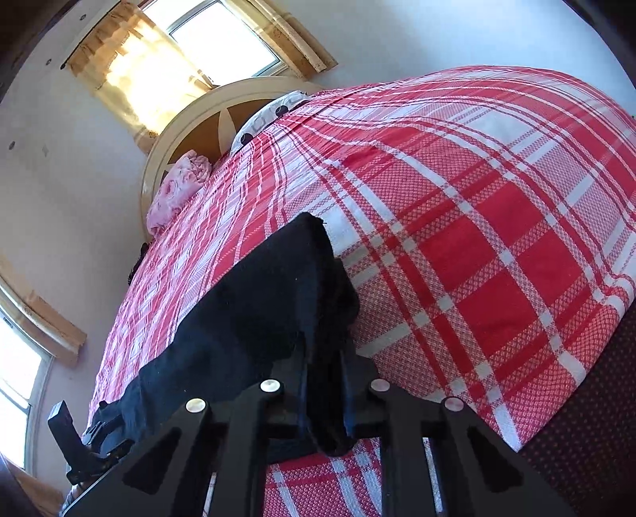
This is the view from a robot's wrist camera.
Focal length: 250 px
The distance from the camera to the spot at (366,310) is 13cm.
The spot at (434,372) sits 10cm from the camera.
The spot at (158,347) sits 24cm from the camera.
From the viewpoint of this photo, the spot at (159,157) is 142cm away.
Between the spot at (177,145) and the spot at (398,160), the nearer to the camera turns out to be the spot at (398,160).
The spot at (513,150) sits 11cm from the camera.
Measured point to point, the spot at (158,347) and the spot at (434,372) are 29cm apart.
